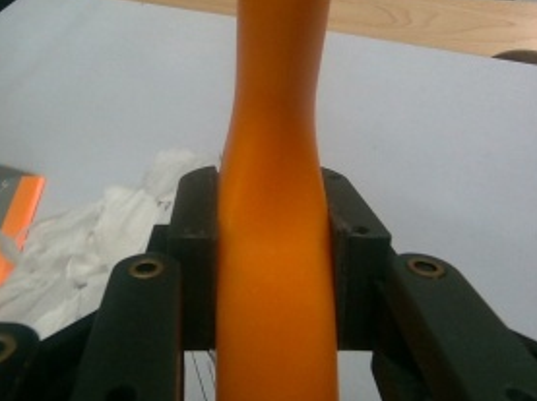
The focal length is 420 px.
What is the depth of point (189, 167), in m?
0.277
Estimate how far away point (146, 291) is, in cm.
6.5
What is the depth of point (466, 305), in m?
0.061
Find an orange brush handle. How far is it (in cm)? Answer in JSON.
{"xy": [276, 285], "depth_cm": 7.4}
